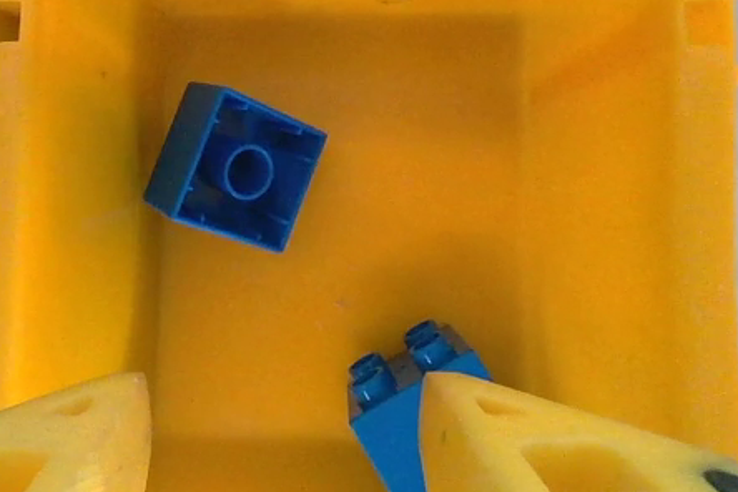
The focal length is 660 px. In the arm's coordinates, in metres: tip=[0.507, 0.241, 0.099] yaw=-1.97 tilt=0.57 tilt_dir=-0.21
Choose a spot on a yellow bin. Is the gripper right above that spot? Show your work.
Yellow bin: pixel (680, 85)
Spot straight below the gripper: (319, 325)
Offset right in the image ≈ 0.060 m
Offset up in the image ≈ 0.047 m
Image right, in the arm's axes = (cos(yaw), sin(yaw)) = (cos(-1.97), sin(-1.97)) = (-0.389, -0.921)
Image up, in the arm's axes = (-sin(yaw), cos(yaw)) = (0.921, -0.389)
Move = offset right · image right + offset up · image up = 0.060 · (-0.389, -0.921) + 0.047 · (0.921, -0.389) = (0.020, -0.074) m
Target = tip + move = (0.507, 0.241) + (0.020, -0.074) = (0.527, 0.167) m
Length of the move = √(0.020² + (-0.074)²) = 0.077 m
Lined up (within 0.02 m)? 0.077 ≥ 0.02, so no
